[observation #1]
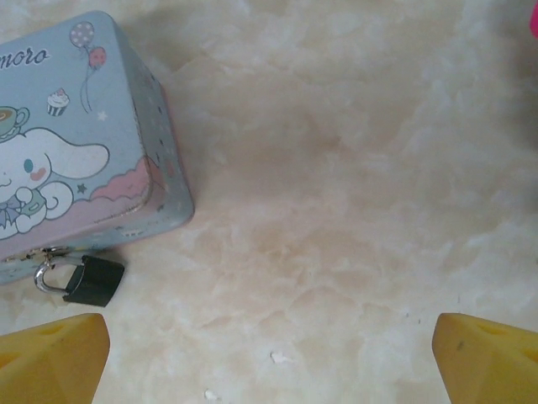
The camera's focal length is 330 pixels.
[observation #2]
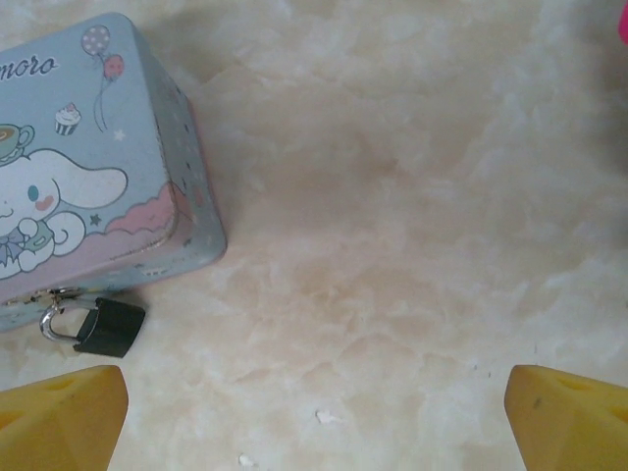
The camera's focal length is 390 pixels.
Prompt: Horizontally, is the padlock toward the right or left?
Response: left

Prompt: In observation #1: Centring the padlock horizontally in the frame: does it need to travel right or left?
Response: right

